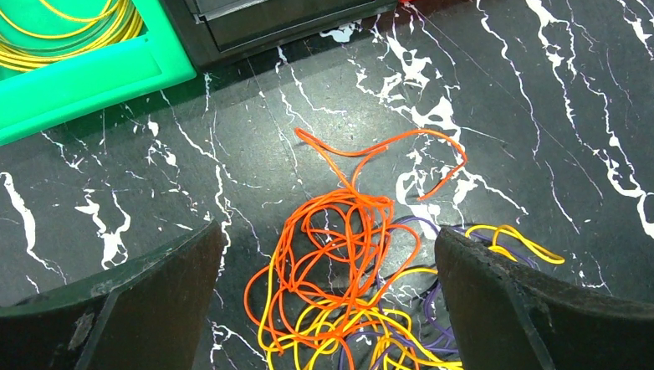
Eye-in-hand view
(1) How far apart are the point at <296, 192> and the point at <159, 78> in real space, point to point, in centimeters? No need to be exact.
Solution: 10 centimeters
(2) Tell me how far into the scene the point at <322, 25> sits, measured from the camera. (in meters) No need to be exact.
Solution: 0.20 meters
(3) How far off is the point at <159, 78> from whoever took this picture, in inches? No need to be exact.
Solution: 8 inches
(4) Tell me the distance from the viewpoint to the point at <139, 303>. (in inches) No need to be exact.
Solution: 3 inches
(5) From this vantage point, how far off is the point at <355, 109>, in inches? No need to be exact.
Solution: 9 inches
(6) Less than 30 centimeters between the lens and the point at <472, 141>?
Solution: Yes
